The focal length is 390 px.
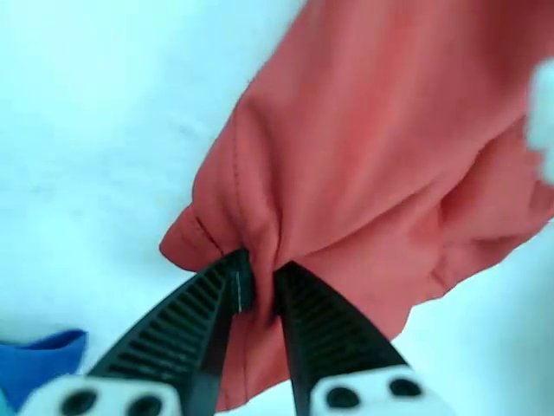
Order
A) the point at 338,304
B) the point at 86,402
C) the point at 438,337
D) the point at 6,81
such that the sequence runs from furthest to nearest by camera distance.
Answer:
the point at 438,337
the point at 6,81
the point at 338,304
the point at 86,402

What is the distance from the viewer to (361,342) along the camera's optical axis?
0.294 feet

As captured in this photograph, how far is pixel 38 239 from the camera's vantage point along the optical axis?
0.198 meters

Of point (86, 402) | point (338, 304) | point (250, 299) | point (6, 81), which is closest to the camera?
point (86, 402)

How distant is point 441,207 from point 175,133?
12.4cm

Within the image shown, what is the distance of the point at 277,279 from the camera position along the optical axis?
0.126m

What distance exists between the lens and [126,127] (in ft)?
0.576

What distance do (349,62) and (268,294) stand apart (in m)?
0.087

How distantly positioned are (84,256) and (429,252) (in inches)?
6.66

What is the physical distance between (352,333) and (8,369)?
0.188 m

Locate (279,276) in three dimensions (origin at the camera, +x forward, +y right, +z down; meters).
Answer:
(0.125, 0.001, 0.022)

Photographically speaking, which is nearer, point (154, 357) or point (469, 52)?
point (154, 357)

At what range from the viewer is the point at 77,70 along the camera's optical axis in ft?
0.546

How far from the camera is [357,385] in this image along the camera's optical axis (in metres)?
0.075

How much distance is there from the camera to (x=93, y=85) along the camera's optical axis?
0.169 m

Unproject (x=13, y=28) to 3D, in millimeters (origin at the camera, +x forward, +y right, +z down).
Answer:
(160, -109, -74)

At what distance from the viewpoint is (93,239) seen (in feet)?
0.647

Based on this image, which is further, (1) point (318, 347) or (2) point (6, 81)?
(2) point (6, 81)

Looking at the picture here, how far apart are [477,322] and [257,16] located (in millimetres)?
189

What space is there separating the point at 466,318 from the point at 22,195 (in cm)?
23.4

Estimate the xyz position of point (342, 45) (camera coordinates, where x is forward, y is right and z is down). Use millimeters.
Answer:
(140, 23, -58)

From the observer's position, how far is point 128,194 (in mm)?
188

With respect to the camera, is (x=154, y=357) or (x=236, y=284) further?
(x=236, y=284)
